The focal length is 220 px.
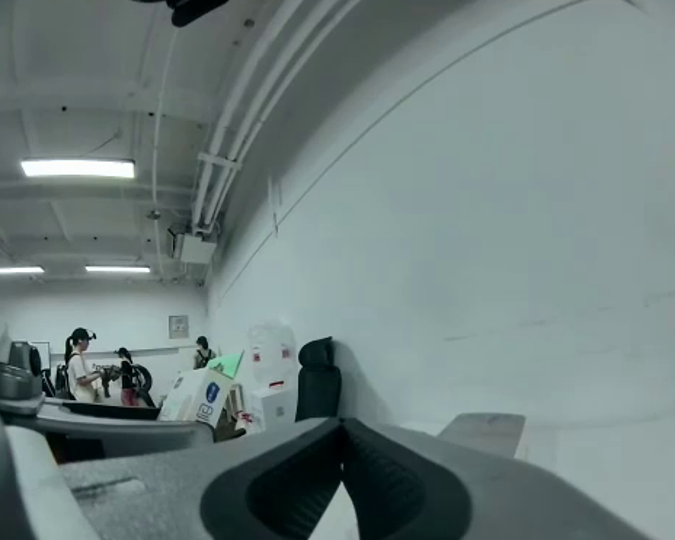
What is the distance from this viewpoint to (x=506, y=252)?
0.566m

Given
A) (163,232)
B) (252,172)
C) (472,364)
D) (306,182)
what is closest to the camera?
(472,364)

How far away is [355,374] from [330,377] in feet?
0.461

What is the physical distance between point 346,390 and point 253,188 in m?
2.475

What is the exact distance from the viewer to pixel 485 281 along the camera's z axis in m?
0.608

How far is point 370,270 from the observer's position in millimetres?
1001

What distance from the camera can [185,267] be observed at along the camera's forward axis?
13.980 ft

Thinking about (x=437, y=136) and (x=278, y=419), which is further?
(x=278, y=419)

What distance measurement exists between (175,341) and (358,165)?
5.228 meters

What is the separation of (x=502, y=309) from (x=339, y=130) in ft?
4.471

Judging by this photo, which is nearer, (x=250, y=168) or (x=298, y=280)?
(x=298, y=280)

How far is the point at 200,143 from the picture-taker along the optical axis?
236.9cm

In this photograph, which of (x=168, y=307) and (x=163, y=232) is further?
(x=168, y=307)

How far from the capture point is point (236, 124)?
1737 mm

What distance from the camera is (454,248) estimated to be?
0.705 meters

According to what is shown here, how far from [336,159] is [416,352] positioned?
3.882ft

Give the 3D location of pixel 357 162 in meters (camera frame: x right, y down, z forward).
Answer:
(0.103, -0.592, 1.165)

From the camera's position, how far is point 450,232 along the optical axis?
28.52 inches

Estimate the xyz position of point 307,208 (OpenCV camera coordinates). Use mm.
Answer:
(-205, -424, 1510)

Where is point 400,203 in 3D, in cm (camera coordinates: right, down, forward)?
(26.5, -28.9, 91.1)

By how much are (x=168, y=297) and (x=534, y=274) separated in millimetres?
5912

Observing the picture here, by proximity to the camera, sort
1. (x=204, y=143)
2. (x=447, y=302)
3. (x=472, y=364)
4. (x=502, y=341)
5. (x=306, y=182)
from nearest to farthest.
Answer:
(x=502, y=341) → (x=472, y=364) → (x=447, y=302) → (x=306, y=182) → (x=204, y=143)

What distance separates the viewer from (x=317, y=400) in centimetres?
94.4
